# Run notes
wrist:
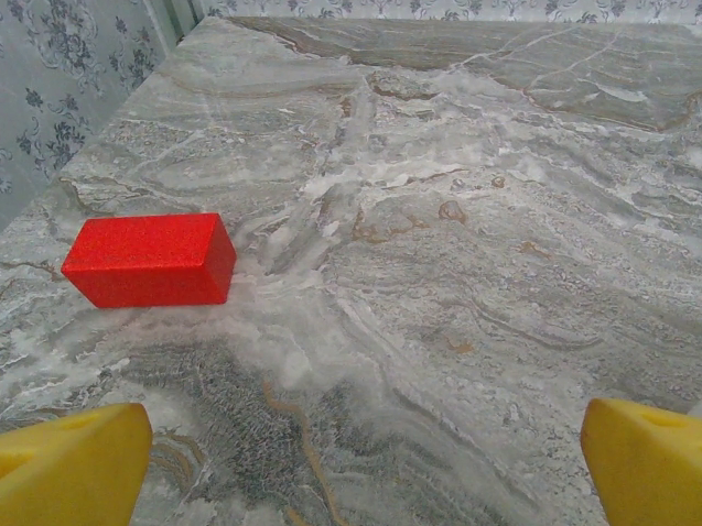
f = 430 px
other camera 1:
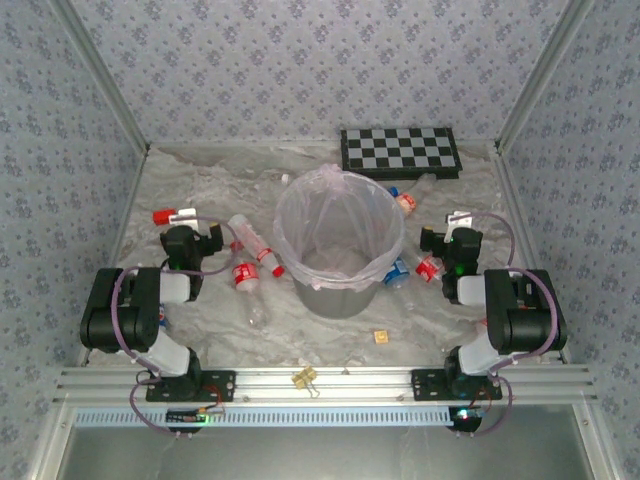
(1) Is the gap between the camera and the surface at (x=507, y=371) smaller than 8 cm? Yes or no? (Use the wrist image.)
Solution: no
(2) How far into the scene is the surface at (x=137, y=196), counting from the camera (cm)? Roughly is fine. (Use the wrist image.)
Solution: approx. 24 cm
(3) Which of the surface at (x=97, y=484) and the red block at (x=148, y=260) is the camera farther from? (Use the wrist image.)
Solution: the red block at (x=148, y=260)
